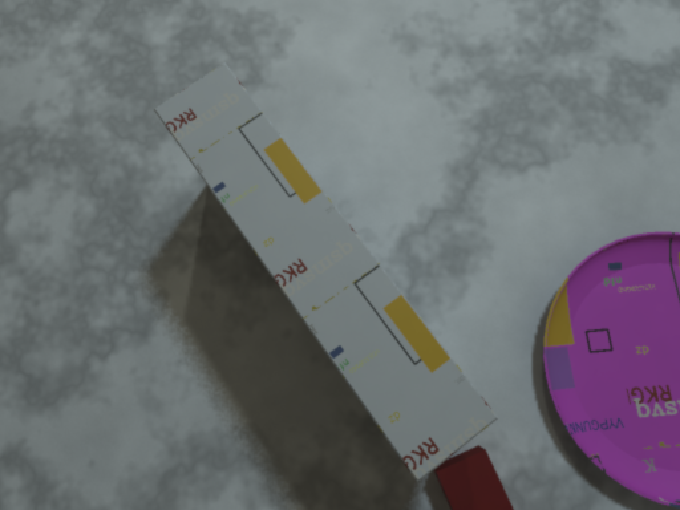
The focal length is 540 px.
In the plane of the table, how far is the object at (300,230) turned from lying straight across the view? 54°
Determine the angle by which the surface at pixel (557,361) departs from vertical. 66°
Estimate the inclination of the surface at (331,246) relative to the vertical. 90°
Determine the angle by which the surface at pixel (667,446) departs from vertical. 90°
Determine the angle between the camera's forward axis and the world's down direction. 12°
